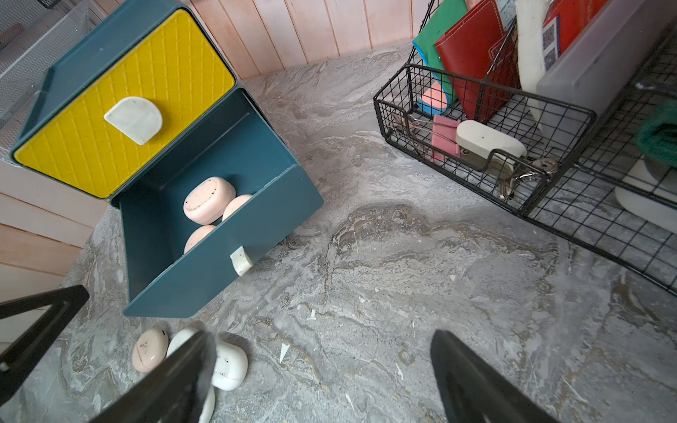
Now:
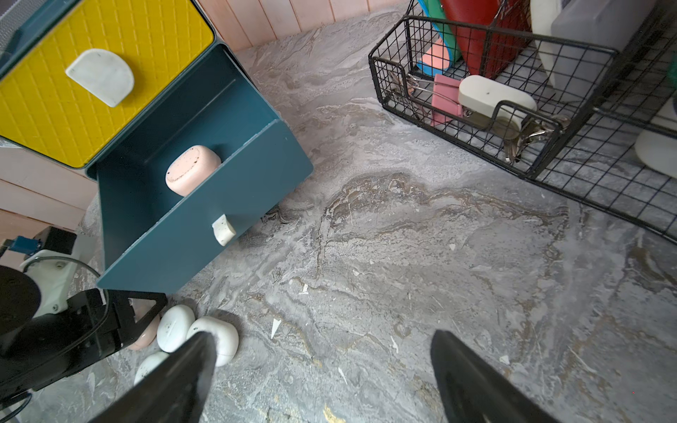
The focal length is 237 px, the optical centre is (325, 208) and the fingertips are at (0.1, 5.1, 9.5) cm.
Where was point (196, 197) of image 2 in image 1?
[220, 233]
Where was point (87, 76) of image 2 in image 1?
[122, 120]
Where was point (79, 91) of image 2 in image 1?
[113, 131]
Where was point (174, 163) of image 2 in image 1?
[191, 193]
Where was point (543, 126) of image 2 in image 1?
[532, 171]
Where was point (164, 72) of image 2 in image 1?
[189, 113]
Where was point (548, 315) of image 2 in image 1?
[542, 346]
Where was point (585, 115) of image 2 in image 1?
[569, 163]
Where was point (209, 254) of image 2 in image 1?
[225, 283]
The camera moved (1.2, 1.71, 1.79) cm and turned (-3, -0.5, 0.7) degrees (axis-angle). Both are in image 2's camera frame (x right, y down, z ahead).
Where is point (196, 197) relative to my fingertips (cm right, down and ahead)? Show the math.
Match in image 1: (220, 233)
Lens distortion: small
With the camera's turn undone = (220, 233) rotated by (3, 0.5, -0.7) degrees = (223, 222)
Disparity in x = 223 − 196 = 27 px
Pixels from centre = 223 − 325 = -102 px
Depth = (focal length × move right − pixels from centre × move ahead) ÷ disparity = (237 × 1.2 − (-102) × 1.79) ÷ 27 = (284.4 − (-182.58)) ÷ 27 = 466.98 ÷ 27 = 17.3 cm
Right of the camera ≈ -9.3 cm
Down from the camera ≈ -0.7 cm
From the fingertips = (right, down, depth) − fingertips = (-9.3, -0.7, 17.3) − (0.1, 5.1, 9.5) = (-9.4, -5.8, 7.8) cm
Would the fingertips close on that exact spot? no
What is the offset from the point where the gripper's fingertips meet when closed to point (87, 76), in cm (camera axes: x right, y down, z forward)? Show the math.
Match in image 1: (122, 120)
Lens distortion: small
With the camera's turn undone = (122, 120) rotated by (3, 0.5, -0.7) degrees = (120, 109)
Disparity in x = 120 − 87 = 33 px
Pixels from centre = 120 − 325 = -205 px
Depth = (focal length × move right − pixels from centre × move ahead) ÷ disparity = (237 × 1.2 − (-205) × 1.79) ÷ 33 = (284.4 − (-366.95)) ÷ 33 = 651.35 ÷ 33 = 19.7 cm
Right of the camera ≈ -19.8 cm
Down from the camera ≈ -10.3 cm
From the fingertips = (right, down, depth) − fingertips = (-19.8, -10.3, 19.7) − (0.1, 5.1, 9.5) = (-19.9, -15.4, 10.2) cm
Would the fingertips close on that exact spot? no
